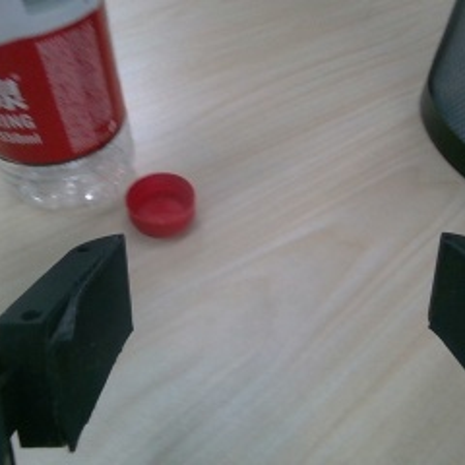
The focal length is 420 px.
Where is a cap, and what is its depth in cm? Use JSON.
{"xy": [161, 192], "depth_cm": 21.1}
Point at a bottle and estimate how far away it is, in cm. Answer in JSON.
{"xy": [22, 51], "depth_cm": 13.8}
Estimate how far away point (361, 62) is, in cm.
31.5
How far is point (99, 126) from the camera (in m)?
0.176
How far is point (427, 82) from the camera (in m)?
0.276
